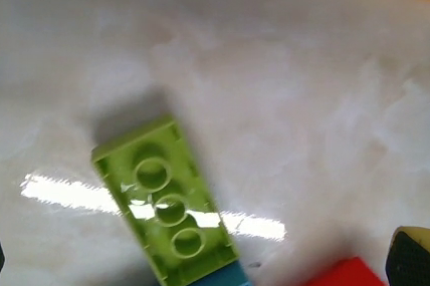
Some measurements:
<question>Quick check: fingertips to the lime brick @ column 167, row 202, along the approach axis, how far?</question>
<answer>4.6 centimeters.</answer>
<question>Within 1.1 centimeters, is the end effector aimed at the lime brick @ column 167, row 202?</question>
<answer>No.</answer>
